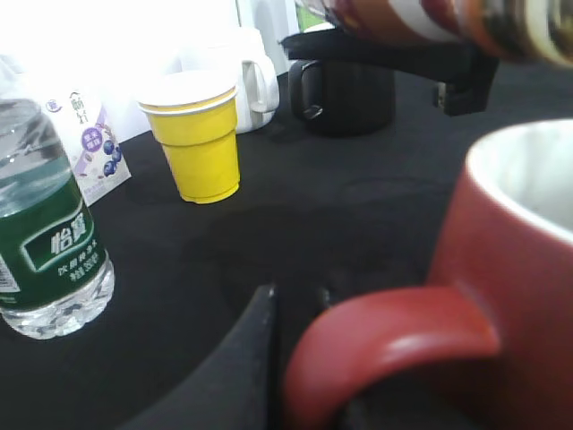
yellow paper cup position in the image: (x=199, y=138)
the surface at (x=22, y=339) observed depth: 0.231 m
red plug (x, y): not in the image
white mug (x, y): (x=252, y=75)
